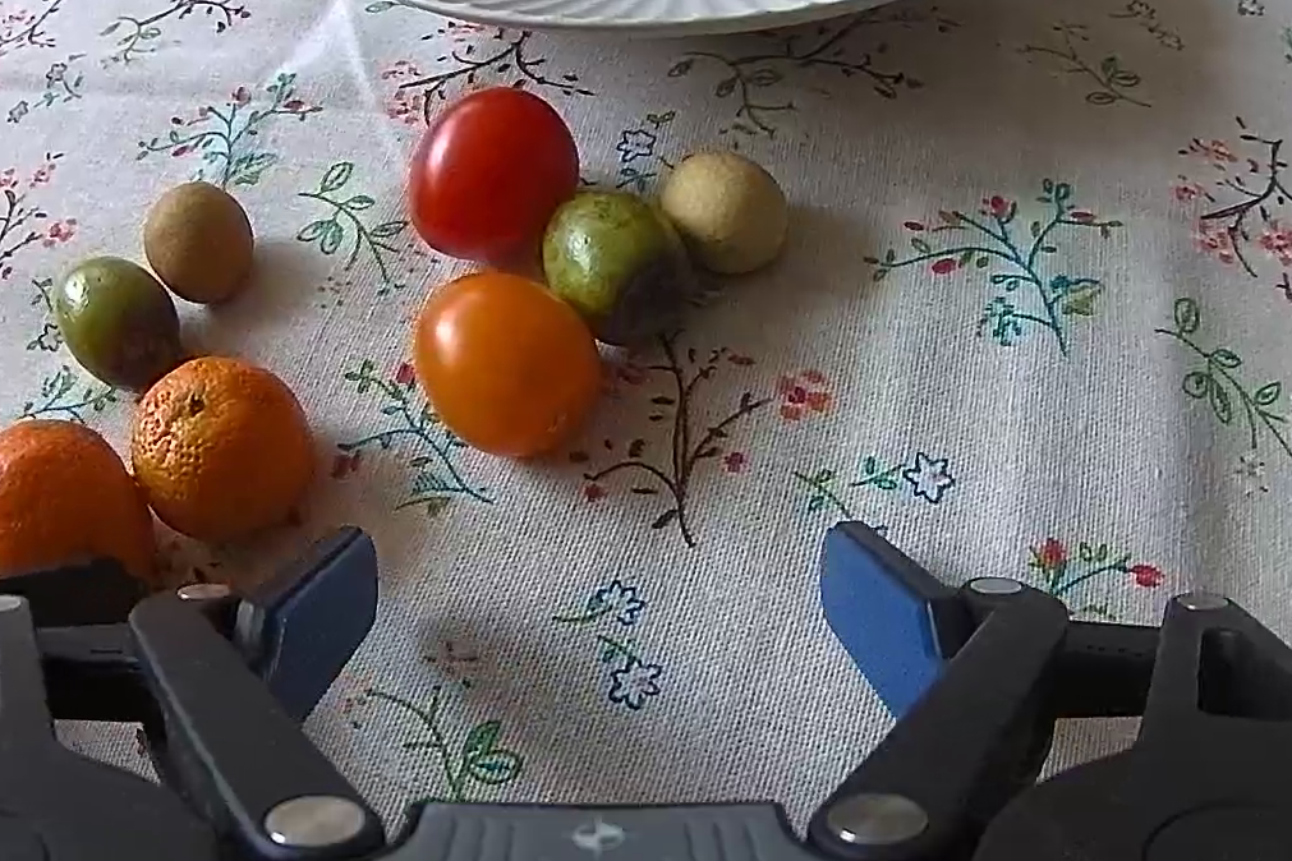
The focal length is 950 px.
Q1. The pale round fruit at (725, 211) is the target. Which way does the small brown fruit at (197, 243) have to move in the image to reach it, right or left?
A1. right

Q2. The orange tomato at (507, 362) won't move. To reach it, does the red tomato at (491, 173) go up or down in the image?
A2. down

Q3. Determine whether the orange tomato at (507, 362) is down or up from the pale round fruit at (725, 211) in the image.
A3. down

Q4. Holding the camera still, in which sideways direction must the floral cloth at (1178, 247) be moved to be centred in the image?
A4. left

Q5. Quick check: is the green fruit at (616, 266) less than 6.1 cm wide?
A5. yes

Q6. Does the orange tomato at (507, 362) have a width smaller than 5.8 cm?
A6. yes

